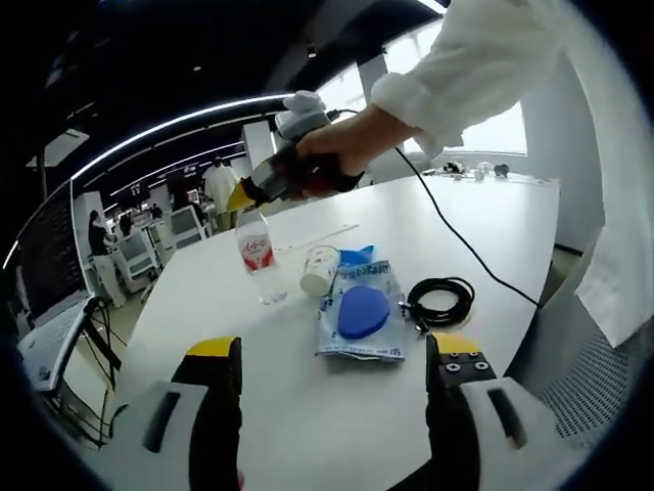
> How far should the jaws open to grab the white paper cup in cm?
5.6 centimeters
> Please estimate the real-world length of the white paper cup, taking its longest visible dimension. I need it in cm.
9.5 centimeters
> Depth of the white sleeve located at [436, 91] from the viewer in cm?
15.2 centimeters
